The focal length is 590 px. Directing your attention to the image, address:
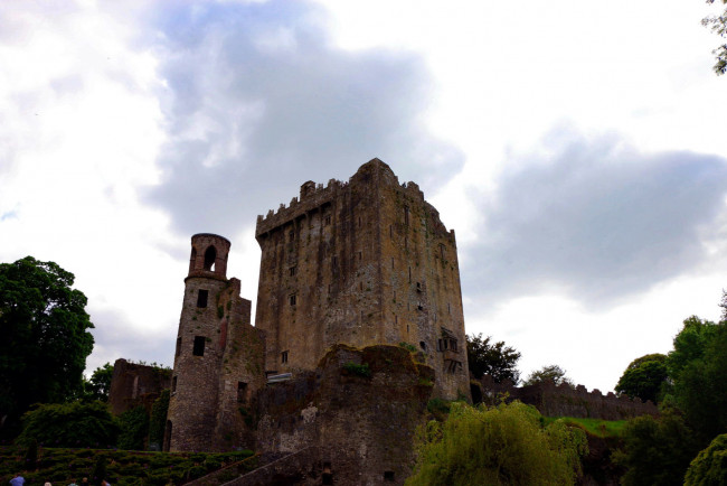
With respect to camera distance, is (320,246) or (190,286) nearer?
(190,286)

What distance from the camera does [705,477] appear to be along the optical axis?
60.5ft

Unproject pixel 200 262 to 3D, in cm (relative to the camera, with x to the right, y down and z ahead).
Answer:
(-1126, 135, 4059)

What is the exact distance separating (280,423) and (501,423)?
14.5 metres

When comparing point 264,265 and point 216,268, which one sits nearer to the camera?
point 216,268

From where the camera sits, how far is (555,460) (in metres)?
20.7

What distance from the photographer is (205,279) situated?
129 ft

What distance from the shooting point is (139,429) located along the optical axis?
126 feet

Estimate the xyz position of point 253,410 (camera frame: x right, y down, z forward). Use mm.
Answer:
(-6864, 10419, 36562)

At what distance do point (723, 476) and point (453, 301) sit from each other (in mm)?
29827

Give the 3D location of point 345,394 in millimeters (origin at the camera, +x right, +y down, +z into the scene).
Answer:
(-873, 7167, 27750)

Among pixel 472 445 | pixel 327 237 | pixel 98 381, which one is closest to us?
pixel 472 445

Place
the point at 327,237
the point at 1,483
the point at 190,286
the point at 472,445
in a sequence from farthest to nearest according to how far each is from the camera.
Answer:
1. the point at 327,237
2. the point at 190,286
3. the point at 1,483
4. the point at 472,445

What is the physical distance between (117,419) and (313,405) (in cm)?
1460

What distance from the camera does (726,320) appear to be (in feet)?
115

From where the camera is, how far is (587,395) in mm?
48188

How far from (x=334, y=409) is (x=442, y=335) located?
58.6ft

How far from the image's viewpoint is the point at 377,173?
45.1 metres

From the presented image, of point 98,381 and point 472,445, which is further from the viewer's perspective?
point 98,381

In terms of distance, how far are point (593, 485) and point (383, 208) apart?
2303 cm

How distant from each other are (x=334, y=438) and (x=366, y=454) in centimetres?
160

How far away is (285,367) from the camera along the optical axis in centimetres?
4456

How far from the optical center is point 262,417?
32688 millimetres
